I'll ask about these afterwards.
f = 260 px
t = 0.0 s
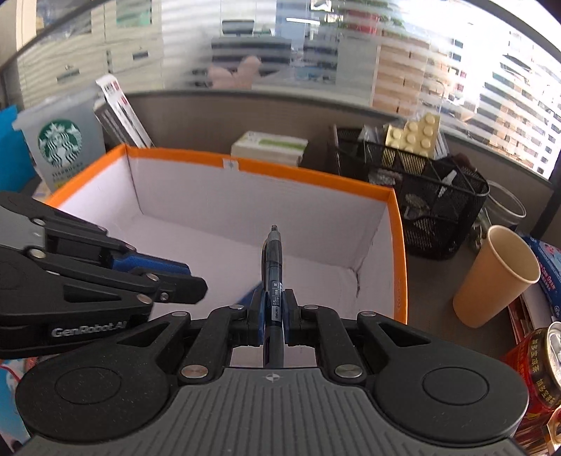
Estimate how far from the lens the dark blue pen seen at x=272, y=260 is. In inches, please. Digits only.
5.9
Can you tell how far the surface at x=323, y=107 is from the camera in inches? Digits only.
12.5
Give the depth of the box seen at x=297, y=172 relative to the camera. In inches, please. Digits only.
8.4
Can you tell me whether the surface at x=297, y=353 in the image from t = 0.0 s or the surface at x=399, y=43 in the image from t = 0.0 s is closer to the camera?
surface at x=297, y=353 in the image from t = 0.0 s
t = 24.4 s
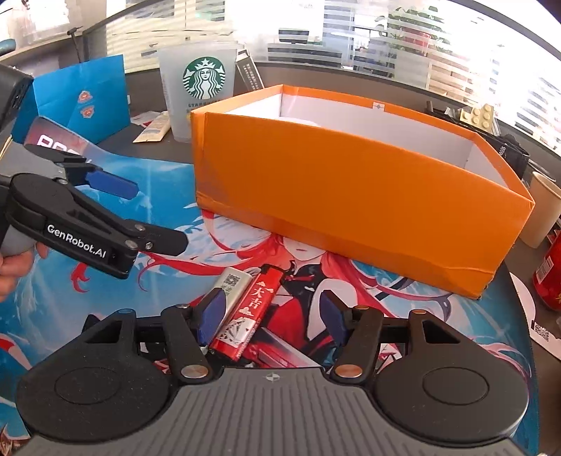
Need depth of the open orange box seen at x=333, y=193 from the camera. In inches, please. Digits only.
7.2
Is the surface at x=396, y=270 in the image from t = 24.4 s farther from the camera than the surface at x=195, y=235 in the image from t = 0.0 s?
No.
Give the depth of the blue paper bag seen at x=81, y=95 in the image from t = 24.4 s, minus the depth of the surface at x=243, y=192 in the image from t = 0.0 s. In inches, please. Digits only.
5.1
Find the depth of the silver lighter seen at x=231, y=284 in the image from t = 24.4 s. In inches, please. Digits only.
6.7
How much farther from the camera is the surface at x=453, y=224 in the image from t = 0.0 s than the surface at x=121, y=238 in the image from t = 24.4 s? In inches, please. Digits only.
5.3
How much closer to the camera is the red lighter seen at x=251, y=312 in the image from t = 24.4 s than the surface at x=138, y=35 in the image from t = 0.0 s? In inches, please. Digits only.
5.8
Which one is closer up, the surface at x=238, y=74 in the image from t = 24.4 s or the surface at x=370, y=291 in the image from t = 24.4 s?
surface at x=370, y=291 in the image from t = 24.4 s
